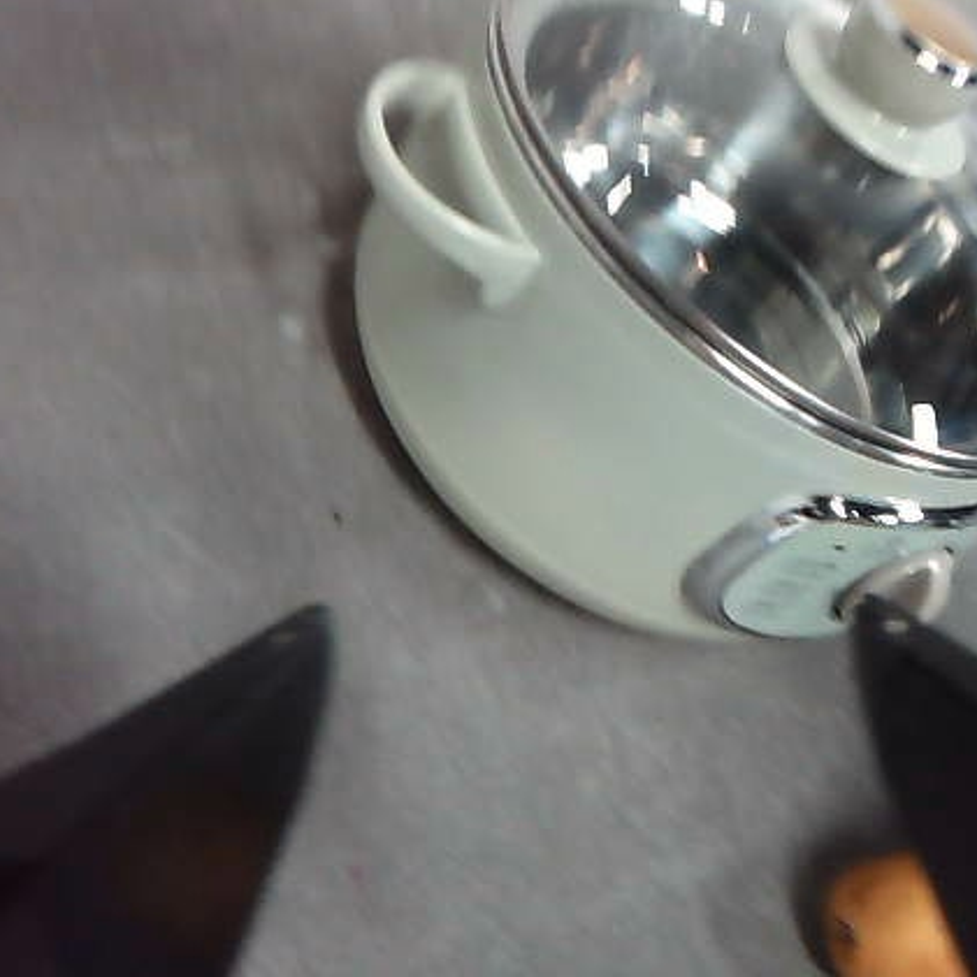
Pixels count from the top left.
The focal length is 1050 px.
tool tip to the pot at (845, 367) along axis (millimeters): 282
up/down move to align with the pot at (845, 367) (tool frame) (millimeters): 54 down
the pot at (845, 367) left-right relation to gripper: right
